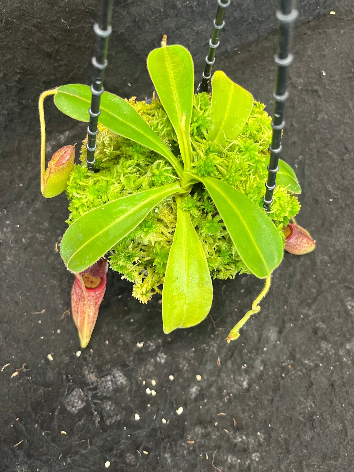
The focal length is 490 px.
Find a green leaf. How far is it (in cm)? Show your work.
Pixel: (186, 278)
Edge pixels: (177, 197), (184, 326)
Apparent span = sqrt((184 - 177)**2 + (326 - 197)**2) = 129 px
Actual span ~ 7.2 cm
Distance = focal length * actual span / apparent span = 490 * 7.2 / 129 = 27.3 cm
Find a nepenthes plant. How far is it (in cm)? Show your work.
Pixel: (175, 188)
Edge pixels: (149, 54), (229, 340)
Apparent span = sqrt((229 - 149)**2 + (340 - 54)**2) = 297 px
Actual span ~ 17.0 cm
Distance = focal length * actual span / apparent span = 490 * 17.0 / 297 = 28.0 cm
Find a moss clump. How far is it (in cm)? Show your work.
Pixel: (157, 172)
Edge pixels: (68, 223), (266, 159)
Apparent span = sqrt((266 - 68)**2 + (223 - 159)**2) = 208 px
Actual span ~ 12.3 cm
Distance = focal length * actual span / apparent span = 490 * 12.3 / 208 = 29.0 cm
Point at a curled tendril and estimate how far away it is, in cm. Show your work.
Pixel: (250, 312)
Edge pixels: (228, 342), (271, 274)
Apparent span = sqrt((271 - 228)**2 + (342 - 274)**2) = 80 px
Actual span ~ 4.1 cm
Distance = focal length * actual span / apparent span = 490 * 4.1 / 80 = 25.1 cm
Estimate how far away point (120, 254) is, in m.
0.284
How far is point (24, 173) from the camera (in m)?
0.396
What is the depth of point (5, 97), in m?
0.388
